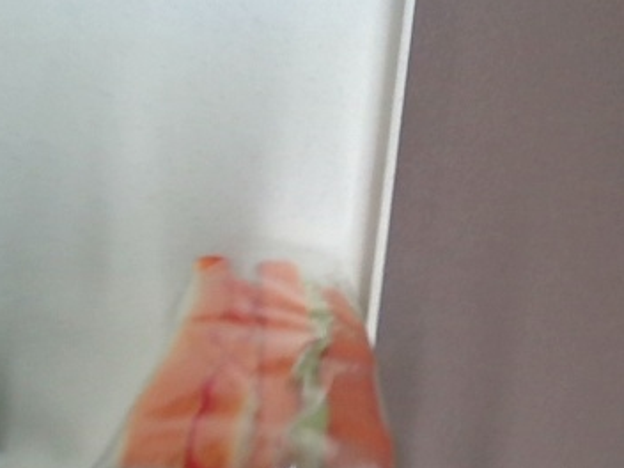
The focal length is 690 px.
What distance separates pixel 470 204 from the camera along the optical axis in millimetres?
232

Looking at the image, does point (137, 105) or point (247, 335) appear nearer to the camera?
point (247, 335)

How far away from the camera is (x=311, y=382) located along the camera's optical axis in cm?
17.0

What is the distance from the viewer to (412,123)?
233mm

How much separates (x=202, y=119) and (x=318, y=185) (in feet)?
0.137

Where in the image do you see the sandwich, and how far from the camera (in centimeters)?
[254,435], 15.7 centimeters

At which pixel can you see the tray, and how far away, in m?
(94, 96), 0.217 m

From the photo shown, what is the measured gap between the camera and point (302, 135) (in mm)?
225

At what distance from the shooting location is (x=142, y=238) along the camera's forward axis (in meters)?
0.211

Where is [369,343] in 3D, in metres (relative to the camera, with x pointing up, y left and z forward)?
(-0.033, -0.017, 0.203)

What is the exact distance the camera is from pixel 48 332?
20.2 cm

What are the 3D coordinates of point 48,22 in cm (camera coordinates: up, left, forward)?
(6.5, 8.1, 21.9)

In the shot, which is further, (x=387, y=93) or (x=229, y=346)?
(x=387, y=93)

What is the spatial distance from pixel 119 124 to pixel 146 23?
3.4cm

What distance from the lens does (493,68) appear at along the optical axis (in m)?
0.241

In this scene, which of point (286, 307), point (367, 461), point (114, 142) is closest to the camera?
point (367, 461)

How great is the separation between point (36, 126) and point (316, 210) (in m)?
0.090

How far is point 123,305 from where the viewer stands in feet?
0.679

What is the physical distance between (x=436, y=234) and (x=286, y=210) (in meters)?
0.051
